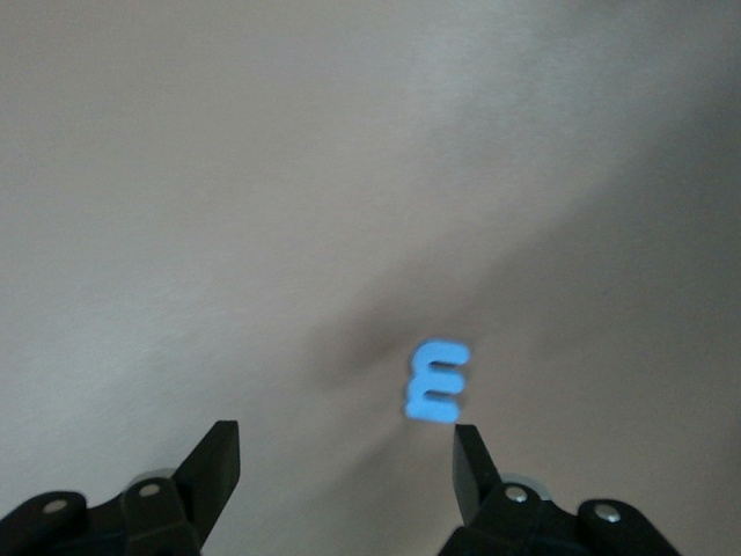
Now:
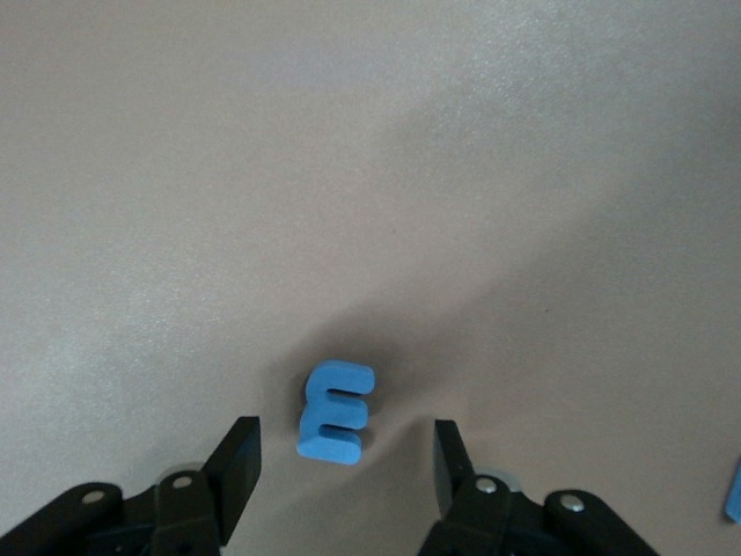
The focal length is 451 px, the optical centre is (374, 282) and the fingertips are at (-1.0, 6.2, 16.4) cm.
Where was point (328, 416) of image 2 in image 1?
[431, 383]
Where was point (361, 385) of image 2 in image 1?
[457, 357]
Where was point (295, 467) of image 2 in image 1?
[399, 428]
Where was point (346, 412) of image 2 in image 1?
[446, 380]
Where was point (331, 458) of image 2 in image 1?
[434, 418]
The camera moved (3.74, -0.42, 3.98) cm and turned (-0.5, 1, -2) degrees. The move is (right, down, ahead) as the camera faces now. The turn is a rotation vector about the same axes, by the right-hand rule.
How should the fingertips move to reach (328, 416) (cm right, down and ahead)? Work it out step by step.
In image 1: (431, 383)
Lens distortion: small
Corrected for the turn = (431, 383) rotated by (0.5, -1, 2) degrees = (419, 380)
Parallax in x = 419 - 328 = 91 px
Pixels from centre = 419 - 374 = 45 px
Depth = (focal length * move right - pixels from centre * move ahead) / parallax = (451 * 3.74 - 45 * 3.98) / 91 = (1686.74 - 179.1) / 91 = 1507.64 / 91 = 16.6 cm
Right of the camera = (x - centre x) * depth / focal length = (328 - 374) * 16.6 / 451 = -1.7 cm
Down from the camera = (y - centre y) * depth / focal length = (416 - 282) * 16.6 / 451 = 4.9 cm
From the fingertips = (right, down, depth) - fingertips = (-1.7, 4.9, 16.6) - (-1.0, 6.2, 16.4) = (-0.7, -1.3, 0.2) cm
Between the fingers? maybe
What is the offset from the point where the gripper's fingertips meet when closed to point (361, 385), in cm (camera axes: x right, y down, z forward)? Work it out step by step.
In image 1: (457, 357)
Lens distortion: small
Corrected for the turn = (457, 357) rotated by (0.5, -1, 2) degrees = (446, 355)
Parallax in x = 446 - 361 = 85 px
Pixels from centre = 446 - 374 = 72 px
Depth = (focal length * move right - pixels from centre * move ahead) / parallax = (451 * 3.74 - 72 * 3.98) / 85 = (1686.74 - 286.56) / 85 = 1400.18 / 85 = 16.5 cm
Right of the camera = (x - centre x) * depth / focal length = (361 - 374) * 16.5 / 451 = -0.5 cm
Down from the camera = (y - centre y) * depth / focal length = (385 - 282) * 16.5 / 451 = 3.8 cm
From the fingertips = (right, down, depth) - fingertips = (-0.5, 3.8, 16.5) - (-1.0, 6.2, 16.4) = (0.5, -2.4, 0.1) cm
Between the fingers? no
